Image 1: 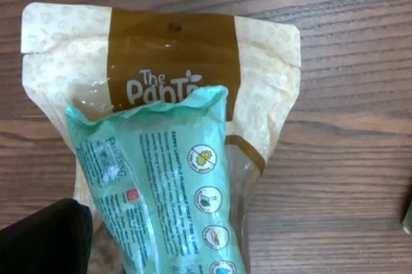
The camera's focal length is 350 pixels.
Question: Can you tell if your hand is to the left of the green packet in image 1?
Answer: No

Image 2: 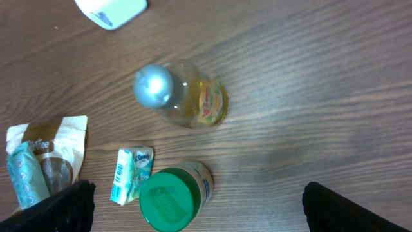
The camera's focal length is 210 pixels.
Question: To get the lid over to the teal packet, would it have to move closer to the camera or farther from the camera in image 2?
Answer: Farther

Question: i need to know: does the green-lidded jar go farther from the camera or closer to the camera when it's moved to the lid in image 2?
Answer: Closer

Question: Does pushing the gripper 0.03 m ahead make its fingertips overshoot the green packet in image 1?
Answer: No

